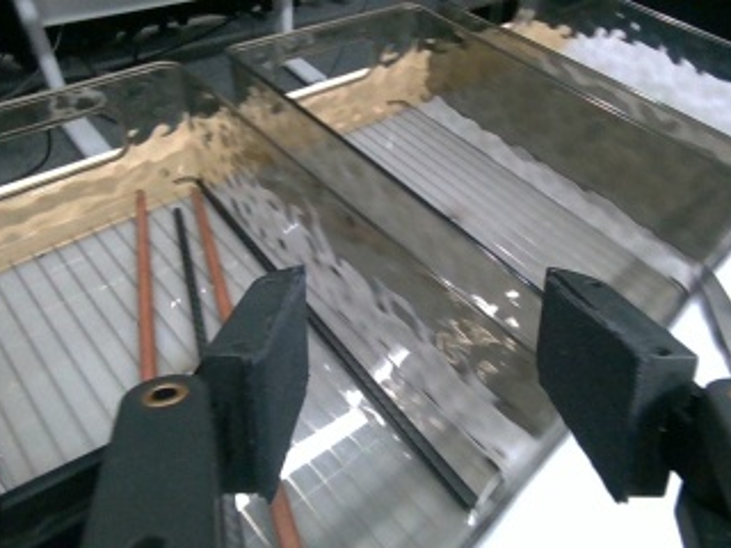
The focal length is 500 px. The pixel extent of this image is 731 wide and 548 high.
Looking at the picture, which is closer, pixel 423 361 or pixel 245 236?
pixel 423 361

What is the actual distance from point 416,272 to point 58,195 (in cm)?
20.1

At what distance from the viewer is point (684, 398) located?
69 millimetres

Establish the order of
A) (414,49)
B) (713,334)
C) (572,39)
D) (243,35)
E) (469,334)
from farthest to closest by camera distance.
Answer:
(243,35)
(572,39)
(414,49)
(713,334)
(469,334)

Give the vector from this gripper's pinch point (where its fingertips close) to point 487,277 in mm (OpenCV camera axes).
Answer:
(35, -6, 81)

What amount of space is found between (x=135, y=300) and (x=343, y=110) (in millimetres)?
202

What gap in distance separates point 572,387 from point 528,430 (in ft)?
0.483

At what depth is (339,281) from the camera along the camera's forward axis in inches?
9.50

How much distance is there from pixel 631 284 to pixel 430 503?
7.18 inches

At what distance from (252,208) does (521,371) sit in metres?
0.173

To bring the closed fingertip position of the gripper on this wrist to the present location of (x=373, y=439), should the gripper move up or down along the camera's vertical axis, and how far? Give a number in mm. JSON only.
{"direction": "down", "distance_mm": 64}

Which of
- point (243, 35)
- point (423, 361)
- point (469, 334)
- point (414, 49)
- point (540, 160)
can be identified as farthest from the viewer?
point (243, 35)

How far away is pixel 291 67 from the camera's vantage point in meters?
0.319

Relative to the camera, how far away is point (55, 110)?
9.42 inches

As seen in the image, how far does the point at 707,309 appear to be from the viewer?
0.922 feet

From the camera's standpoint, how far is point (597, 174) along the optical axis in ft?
1.031

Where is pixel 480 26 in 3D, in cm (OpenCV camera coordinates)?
(8.1, -17.4, 34.4)

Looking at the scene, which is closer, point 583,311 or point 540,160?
point 583,311

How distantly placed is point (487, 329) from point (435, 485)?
7.6 cm

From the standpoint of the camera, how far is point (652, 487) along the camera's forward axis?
73 mm

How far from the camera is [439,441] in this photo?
0.217 meters

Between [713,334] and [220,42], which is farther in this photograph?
[220,42]

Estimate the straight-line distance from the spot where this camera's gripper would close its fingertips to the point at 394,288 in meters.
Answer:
0.095

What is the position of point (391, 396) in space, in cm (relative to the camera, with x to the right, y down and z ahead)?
(1.2, 5.6, 22.8)

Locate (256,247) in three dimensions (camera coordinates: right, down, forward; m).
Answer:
(-0.061, -0.015, 0.281)

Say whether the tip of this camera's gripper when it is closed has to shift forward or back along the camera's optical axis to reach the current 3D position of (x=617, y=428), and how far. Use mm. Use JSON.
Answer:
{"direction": "back", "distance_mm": 40}

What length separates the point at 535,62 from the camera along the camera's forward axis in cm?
32.3
